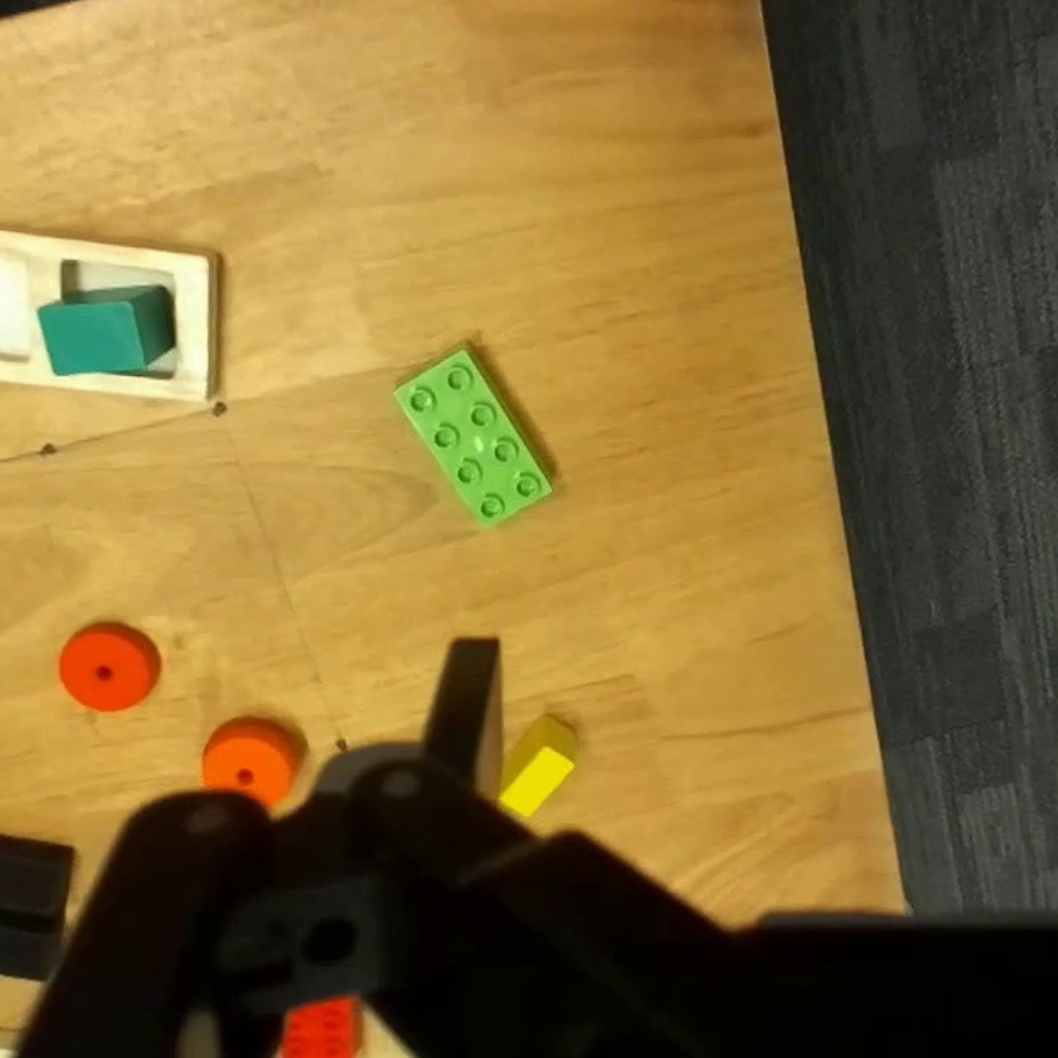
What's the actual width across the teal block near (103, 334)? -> 29 millimeters
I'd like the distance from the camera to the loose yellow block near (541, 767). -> 445 millimeters
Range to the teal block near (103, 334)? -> 366 millimeters
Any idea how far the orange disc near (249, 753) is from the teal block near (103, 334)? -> 176 millimeters
